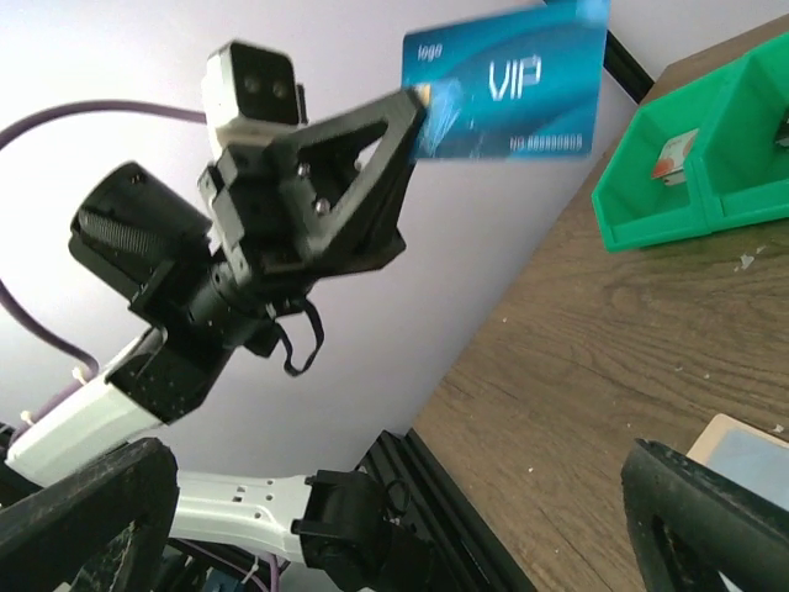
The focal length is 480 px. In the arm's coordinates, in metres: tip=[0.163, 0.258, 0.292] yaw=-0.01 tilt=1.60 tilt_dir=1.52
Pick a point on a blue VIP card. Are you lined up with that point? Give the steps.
Blue VIP card: at (508, 83)
Where the gripper would land, going straight down: below the picture
Error right in the picture ~ 0.082 m
Error up in the picture ~ 0.120 m
Picture right, in the arm's axes = (cos(yaw), sin(yaw)) = (cos(-0.01), sin(-0.01)) = (1.000, -0.010)
Picture up, in the arm's axes = (-sin(yaw), cos(yaw)) = (0.010, 1.000)
Move = error right * picture right + error up * picture up = 0.082 * (1.000, -0.010) + 0.120 * (0.010, 1.000) = (0.083, 0.119) m
New position = tip + move = (0.163, 0.258) + (0.083, 0.119) = (0.246, 0.377) m
Distance to move = sqrt(0.083**2 + 0.119**2) = 0.145 m
Lined up (within 0.02 m)? 0.145 >= 0.02, so no
